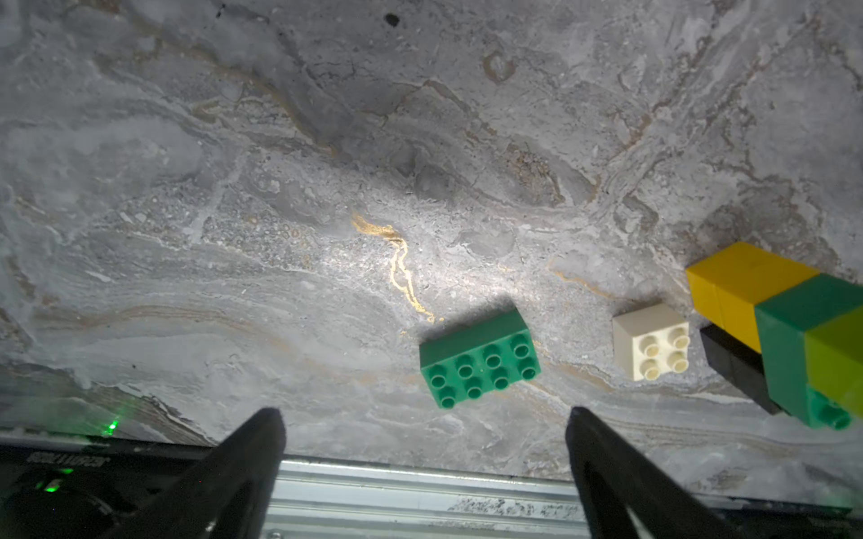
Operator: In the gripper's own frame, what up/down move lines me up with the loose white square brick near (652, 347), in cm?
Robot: 3.3 down
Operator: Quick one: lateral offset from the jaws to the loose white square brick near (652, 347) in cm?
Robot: 12.9 to the right
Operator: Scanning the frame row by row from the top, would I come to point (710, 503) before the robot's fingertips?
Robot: no
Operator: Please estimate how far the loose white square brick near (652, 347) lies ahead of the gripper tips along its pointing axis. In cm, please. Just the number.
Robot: 6.9
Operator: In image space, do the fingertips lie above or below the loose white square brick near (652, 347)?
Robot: below
